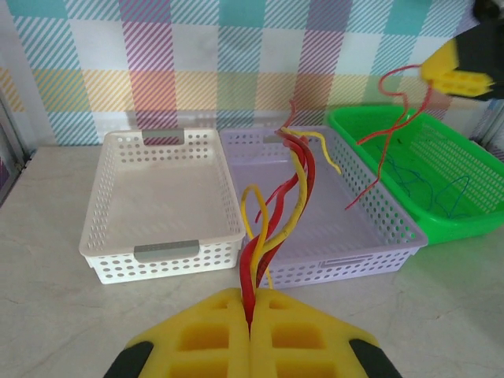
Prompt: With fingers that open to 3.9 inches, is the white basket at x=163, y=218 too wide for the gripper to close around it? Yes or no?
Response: yes

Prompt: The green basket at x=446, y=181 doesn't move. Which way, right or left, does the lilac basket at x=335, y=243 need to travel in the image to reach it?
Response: right

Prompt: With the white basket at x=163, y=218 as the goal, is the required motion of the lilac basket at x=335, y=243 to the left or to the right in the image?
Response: left

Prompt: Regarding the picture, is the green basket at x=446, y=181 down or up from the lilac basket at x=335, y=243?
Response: up

